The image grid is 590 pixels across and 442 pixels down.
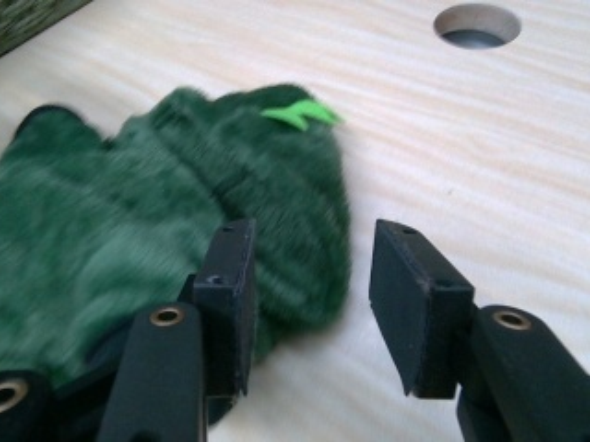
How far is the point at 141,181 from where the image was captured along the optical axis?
0.511 feet

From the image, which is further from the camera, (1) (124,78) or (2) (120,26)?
(2) (120,26)

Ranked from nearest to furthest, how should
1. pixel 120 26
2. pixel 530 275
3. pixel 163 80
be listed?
pixel 530 275 < pixel 163 80 < pixel 120 26

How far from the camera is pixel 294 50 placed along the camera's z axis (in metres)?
0.256

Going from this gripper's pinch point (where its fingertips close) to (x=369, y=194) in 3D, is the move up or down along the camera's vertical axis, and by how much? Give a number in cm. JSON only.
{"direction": "up", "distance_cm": 2.1}

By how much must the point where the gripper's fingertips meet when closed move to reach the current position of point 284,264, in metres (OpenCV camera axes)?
(-0.007, 0.008, 0.037)

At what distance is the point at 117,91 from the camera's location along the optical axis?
0.254 m

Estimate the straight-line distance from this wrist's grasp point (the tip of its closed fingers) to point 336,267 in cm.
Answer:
4.7

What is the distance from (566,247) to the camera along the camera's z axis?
16.5cm

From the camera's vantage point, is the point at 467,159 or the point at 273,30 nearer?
the point at 467,159

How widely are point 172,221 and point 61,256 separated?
0.046 metres

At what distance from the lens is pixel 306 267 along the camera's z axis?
151 mm

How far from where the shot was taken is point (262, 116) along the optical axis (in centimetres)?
17.3

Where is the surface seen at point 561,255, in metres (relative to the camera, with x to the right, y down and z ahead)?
(0.105, 0.014, 0.164)

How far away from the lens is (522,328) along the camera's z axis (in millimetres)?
68

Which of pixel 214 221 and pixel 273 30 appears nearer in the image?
pixel 214 221

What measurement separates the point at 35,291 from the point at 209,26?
22.2 cm

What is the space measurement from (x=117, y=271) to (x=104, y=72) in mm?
200

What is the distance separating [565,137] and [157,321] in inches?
8.11

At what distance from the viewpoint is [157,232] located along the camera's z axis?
0.402ft

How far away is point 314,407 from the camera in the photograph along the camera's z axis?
14.2 centimetres

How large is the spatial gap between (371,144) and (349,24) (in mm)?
108

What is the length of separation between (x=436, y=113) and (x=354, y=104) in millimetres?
43

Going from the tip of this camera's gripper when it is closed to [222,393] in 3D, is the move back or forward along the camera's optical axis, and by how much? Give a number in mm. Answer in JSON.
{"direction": "back", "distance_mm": 37}

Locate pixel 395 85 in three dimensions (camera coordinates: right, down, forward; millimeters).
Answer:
(56, -76, 228)

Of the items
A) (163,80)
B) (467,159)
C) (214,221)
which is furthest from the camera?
(163,80)

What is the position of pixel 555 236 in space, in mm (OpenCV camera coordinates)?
(106, 6, 168)
